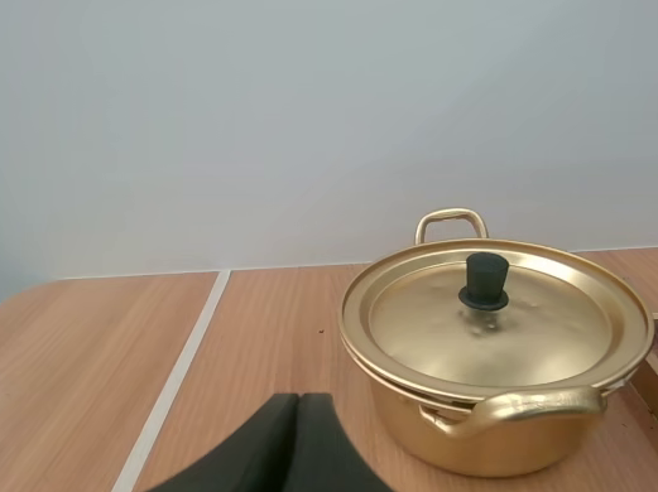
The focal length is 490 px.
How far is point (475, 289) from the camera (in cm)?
27.2
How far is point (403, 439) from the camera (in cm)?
27.4
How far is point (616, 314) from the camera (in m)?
0.267
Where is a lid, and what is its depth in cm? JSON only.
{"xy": [472, 318], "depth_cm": 26.6}
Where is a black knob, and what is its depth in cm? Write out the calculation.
Position in the image: (486, 268)
Endpoints: (483, 252), (483, 309)
Span in the image = 309 - 252 = 57 px
True span ≈ 3.2 cm
Depth = focal length * true span / span in the image = 490 * 3.2 / 57 = 27.5 cm
